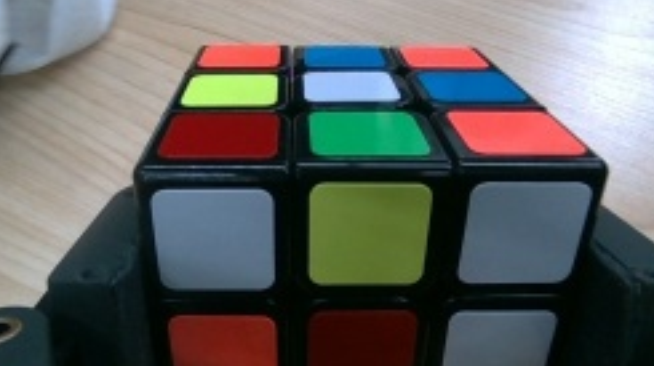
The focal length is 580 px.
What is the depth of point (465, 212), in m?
0.068
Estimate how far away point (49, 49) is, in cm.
19.4
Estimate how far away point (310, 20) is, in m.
0.226
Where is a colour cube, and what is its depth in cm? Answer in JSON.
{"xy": [372, 191], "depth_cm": 6.6}
